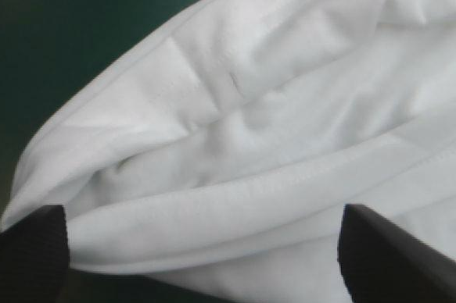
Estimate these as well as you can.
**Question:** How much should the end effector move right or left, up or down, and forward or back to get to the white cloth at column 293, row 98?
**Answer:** right: 4 centimeters; up: 3 centimeters; forward: 5 centimeters

